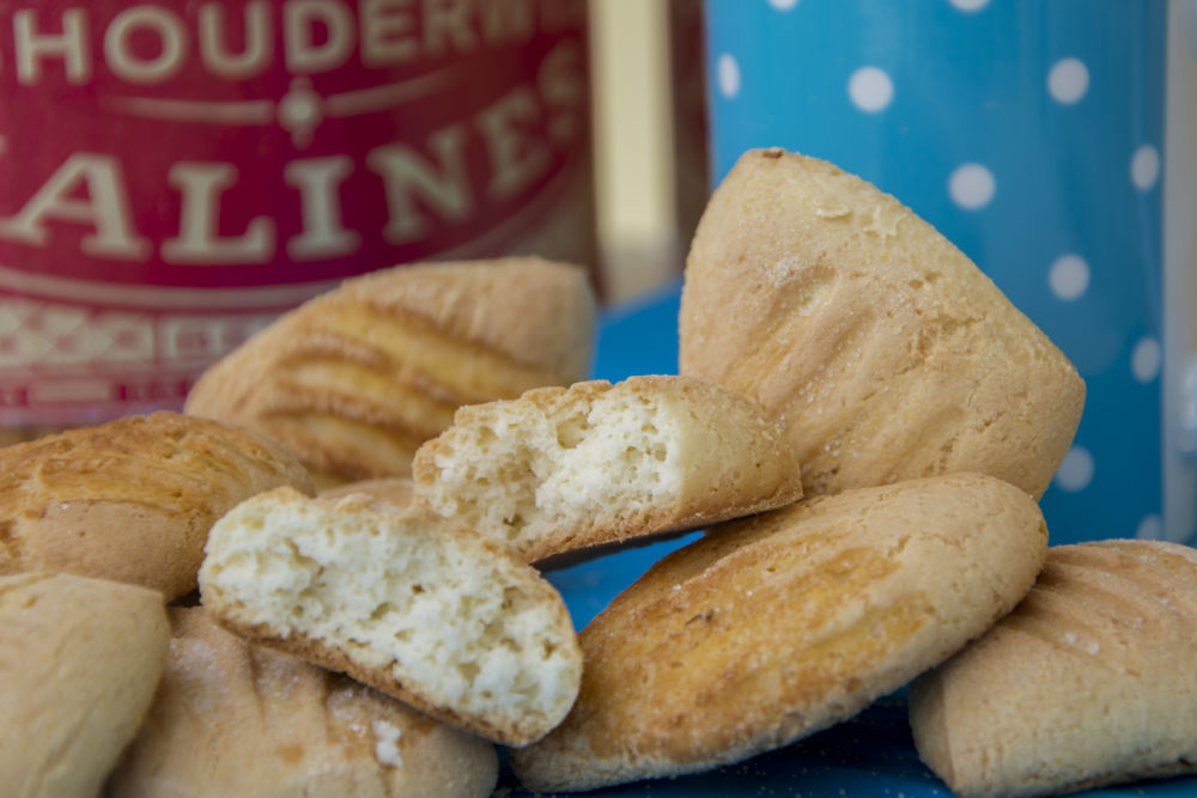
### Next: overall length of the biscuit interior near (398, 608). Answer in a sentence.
Measured end to end, the biscuit interior near (398, 608) is approximately 4.7 cm.

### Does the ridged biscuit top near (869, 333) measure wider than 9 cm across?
No.

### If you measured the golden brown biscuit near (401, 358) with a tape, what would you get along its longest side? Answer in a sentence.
Physically, the golden brown biscuit near (401, 358) is about 6.8 cm in length.

